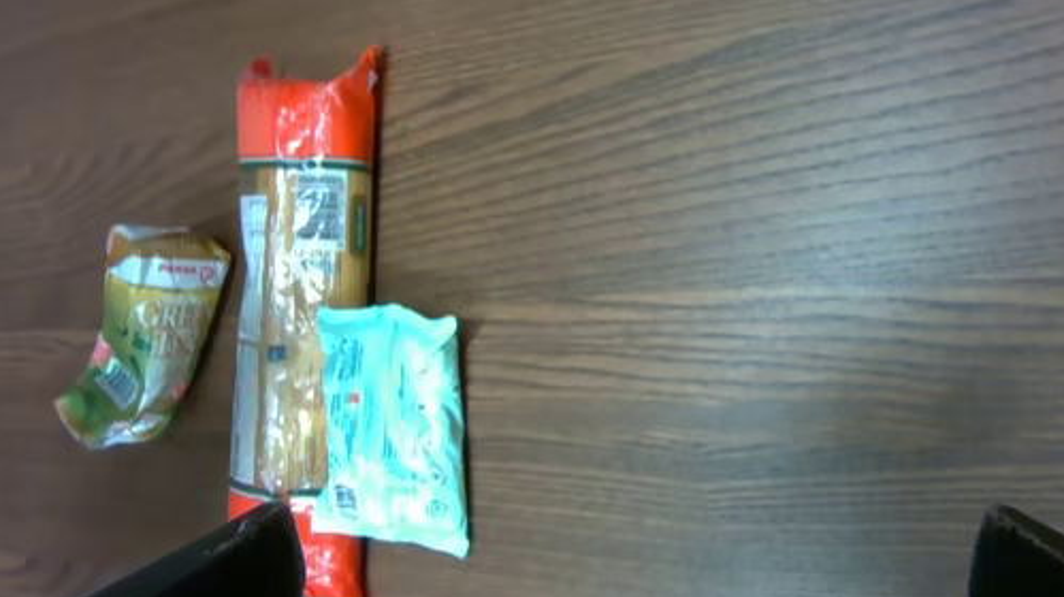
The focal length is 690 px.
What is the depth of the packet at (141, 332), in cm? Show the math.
Actual size ≈ 14.0 cm
Edge pixels: (104, 447), (176, 228)
Size in the image = √((176 − 104)² + (447 − 228)²) = 231 px
Distance = focal length × actual size / size in the image = 690 × 14.0 / 231 = 41.8 cm
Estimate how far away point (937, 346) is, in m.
0.300
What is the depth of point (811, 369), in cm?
31.8
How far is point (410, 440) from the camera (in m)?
0.356
